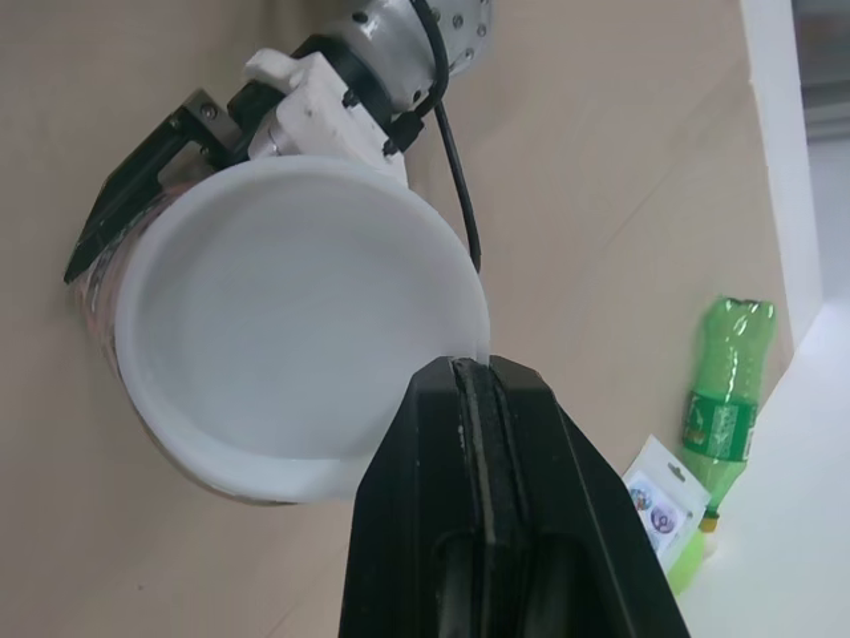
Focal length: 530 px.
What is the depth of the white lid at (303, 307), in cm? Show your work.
Physical size ≈ 6.3 cm
Edges: (165, 446), (416, 195)
Apparent size = √((416 - 165)² + (446 - 195)²) = 355 px
Depth = focal length × physical size / apparent size = 530 × 6.3 / 355 = 9.4 cm
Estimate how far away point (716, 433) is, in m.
0.523
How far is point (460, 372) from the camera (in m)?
0.079
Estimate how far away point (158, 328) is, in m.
0.091
